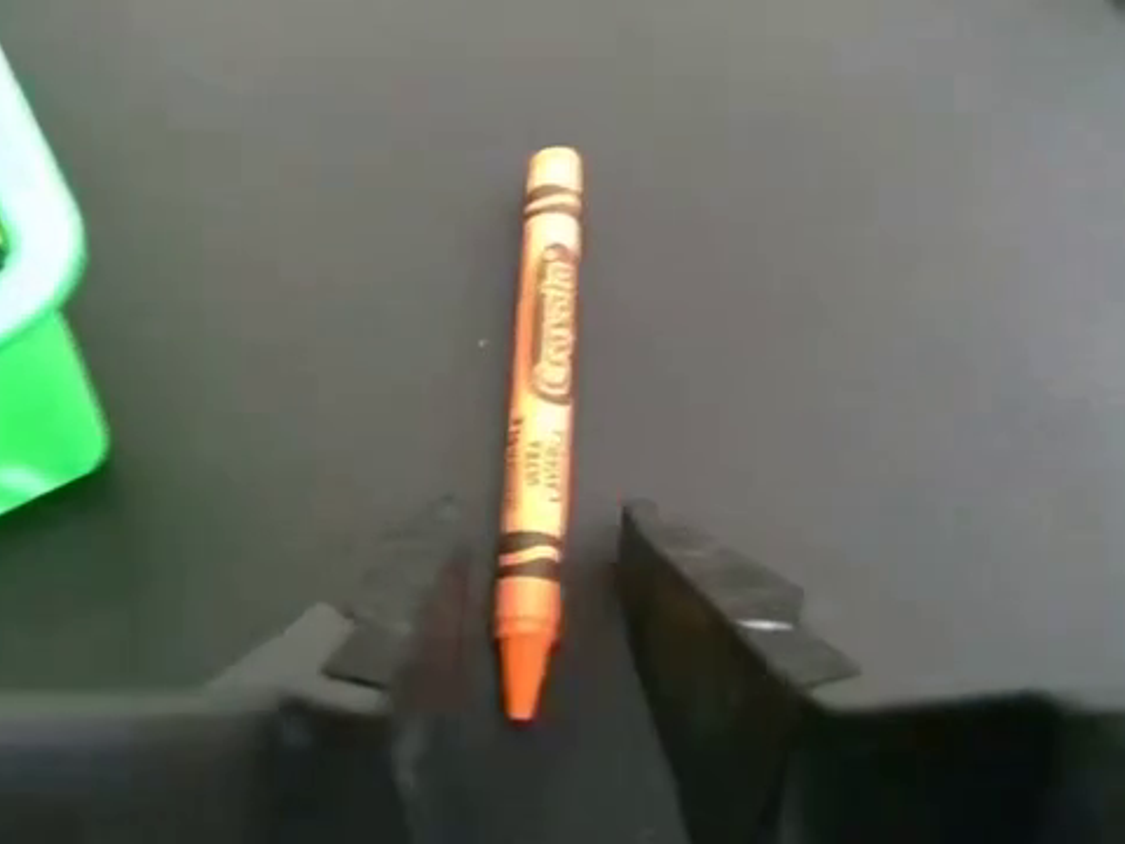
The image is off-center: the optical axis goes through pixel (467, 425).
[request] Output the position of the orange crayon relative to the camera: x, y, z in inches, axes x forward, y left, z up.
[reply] (4.3, -0.4, 0.1)
